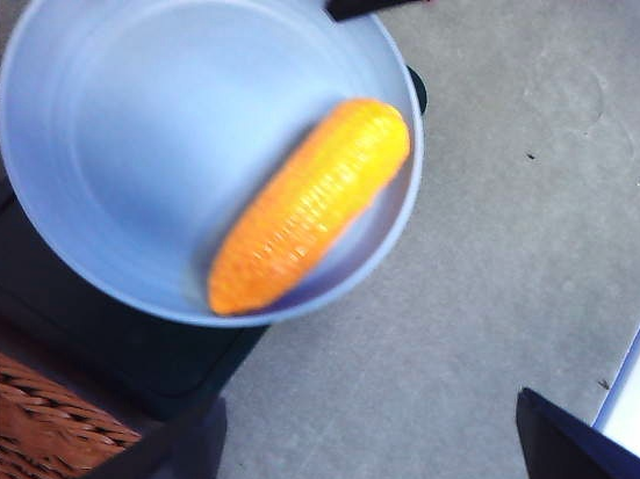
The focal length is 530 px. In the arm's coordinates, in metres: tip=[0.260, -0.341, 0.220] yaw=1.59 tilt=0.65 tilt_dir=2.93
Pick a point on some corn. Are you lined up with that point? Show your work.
Corn: at (330, 180)
Going straight down, the gripper lands at: (320, 417)
Offset right in the image ~ -0.003 m
Offset up in the image ~ 0.111 m
Image right, in the arm's axes = (cos(yaw), sin(yaw)) = (cos(1.59), sin(1.59)) = (-0.019, 1.000)
Image up, in the arm's axes = (-sin(yaw), cos(yaw)) = (-1.000, -0.019)
Move = offset right * image right + offset up * image up = -0.003 * (-0.019, 1.000) + 0.111 * (-1.000, -0.019) = (-0.111, -0.005) m
New position = tip + move = (0.260, -0.341) + (-0.111, -0.005) = (0.149, -0.346) m
Length of the move = sqrt((-0.111)**2 + (-0.005)**2) = 0.111 m
Lined up (within 0.02 m)? 0.111 >= 0.02, so no
